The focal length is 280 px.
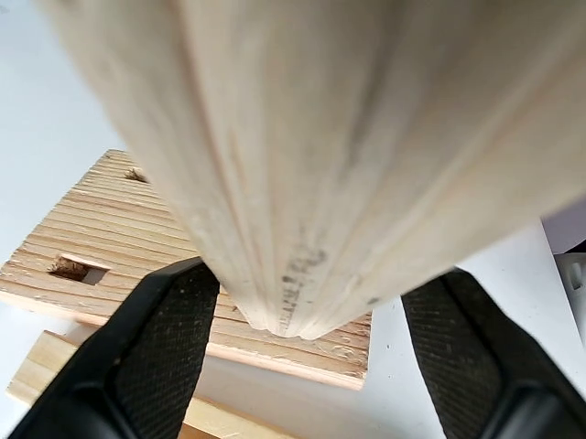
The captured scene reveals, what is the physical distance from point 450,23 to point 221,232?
0.179 ft

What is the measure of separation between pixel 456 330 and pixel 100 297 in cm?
15.5

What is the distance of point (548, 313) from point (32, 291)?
0.324 meters

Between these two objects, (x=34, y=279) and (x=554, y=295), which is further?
(x=554, y=295)

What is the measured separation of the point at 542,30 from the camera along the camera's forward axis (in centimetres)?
3.6

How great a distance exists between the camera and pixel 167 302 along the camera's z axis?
0.063 metres

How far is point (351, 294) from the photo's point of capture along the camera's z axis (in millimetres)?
74

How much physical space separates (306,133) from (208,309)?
60 millimetres

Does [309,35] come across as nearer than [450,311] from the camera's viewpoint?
Yes

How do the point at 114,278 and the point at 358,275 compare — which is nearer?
the point at 358,275

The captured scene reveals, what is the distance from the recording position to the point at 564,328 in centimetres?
19.6

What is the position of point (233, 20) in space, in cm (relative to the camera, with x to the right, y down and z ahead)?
(-0.9, -2.8, 3.6)

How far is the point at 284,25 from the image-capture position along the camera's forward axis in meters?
0.035

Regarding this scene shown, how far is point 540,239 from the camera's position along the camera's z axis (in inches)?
9.42

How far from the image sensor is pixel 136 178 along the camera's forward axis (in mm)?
189

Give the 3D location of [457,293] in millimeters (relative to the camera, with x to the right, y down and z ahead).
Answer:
(36, 13, 65)

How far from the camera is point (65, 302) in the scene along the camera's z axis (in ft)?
0.451

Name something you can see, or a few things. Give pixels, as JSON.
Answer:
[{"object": "leg", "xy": [320, 138]}]
